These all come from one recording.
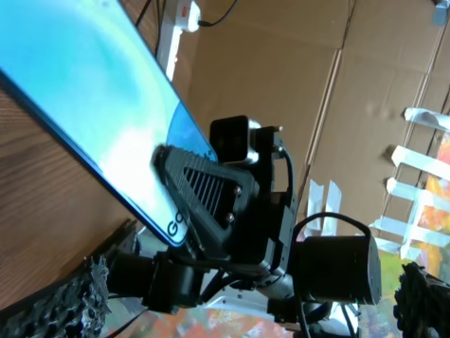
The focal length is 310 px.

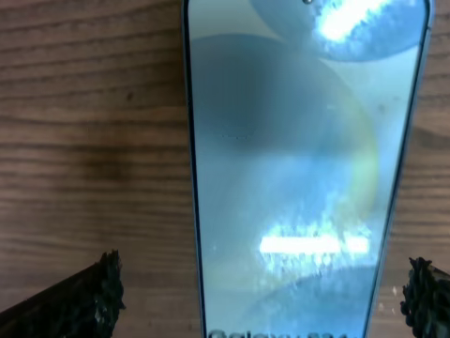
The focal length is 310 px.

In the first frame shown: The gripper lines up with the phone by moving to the left.
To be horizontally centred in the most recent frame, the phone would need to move left.
